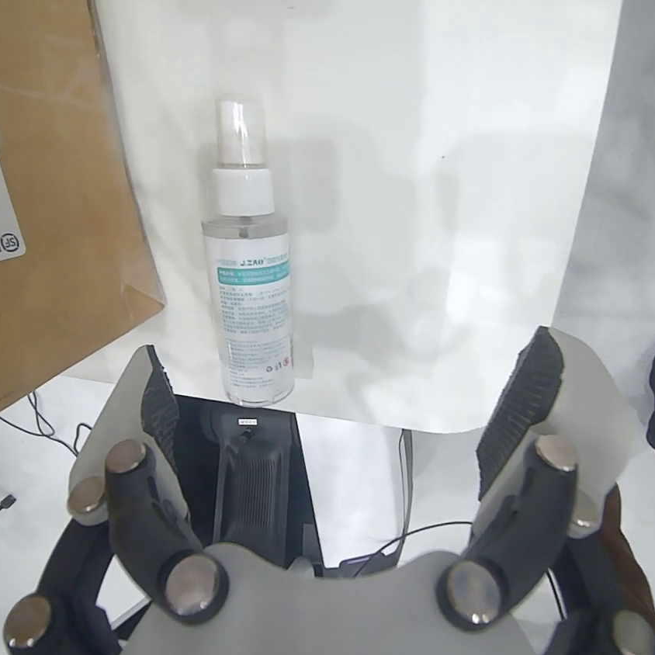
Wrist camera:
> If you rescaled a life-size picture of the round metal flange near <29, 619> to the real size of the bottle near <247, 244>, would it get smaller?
no
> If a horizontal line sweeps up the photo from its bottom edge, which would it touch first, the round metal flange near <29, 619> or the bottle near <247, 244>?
the round metal flange
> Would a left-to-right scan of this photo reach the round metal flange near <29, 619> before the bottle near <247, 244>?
yes
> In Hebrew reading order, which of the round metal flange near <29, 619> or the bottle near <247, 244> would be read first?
the bottle
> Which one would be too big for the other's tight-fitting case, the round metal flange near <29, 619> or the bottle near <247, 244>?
the bottle
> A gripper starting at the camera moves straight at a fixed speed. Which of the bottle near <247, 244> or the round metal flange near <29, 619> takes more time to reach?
the bottle
